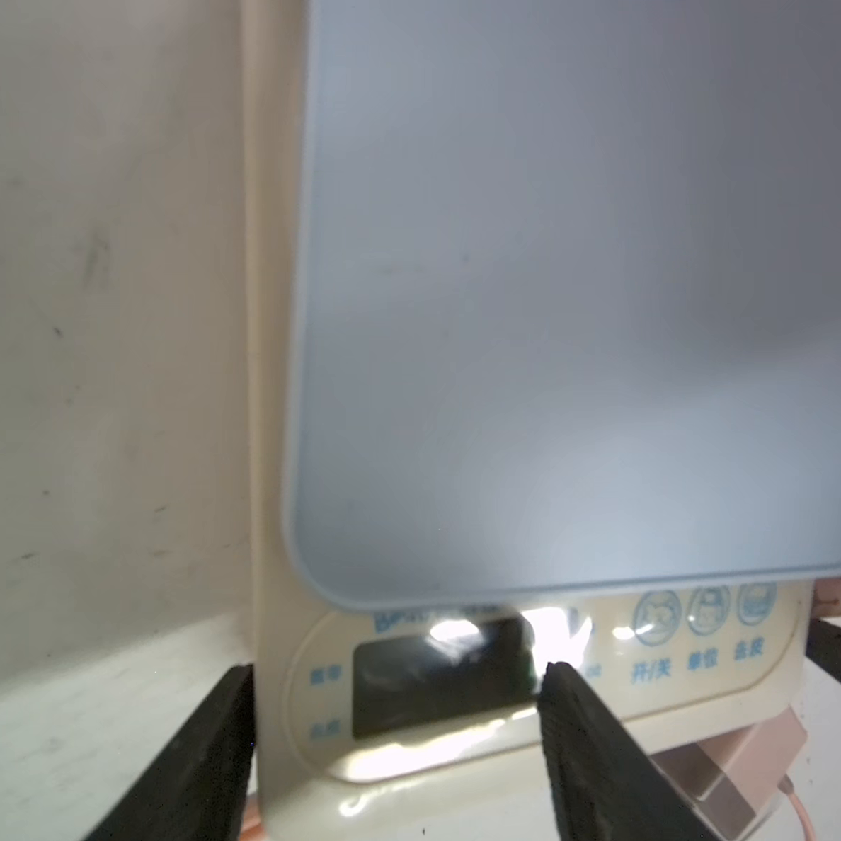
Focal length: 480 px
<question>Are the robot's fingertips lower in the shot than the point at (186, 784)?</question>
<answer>No</answer>
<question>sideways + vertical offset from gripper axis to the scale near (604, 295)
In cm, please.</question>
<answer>Right 3.1 cm / up 7.0 cm</answer>
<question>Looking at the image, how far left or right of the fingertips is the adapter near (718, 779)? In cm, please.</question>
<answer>Right 9.6 cm</answer>
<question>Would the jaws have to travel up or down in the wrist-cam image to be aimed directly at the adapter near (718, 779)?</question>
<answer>Down</answer>
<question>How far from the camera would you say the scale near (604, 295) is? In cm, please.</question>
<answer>7.6 cm</answer>
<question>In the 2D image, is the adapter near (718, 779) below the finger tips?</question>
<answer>Yes</answer>
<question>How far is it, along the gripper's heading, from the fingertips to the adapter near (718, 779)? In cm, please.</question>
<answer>2.2 cm</answer>
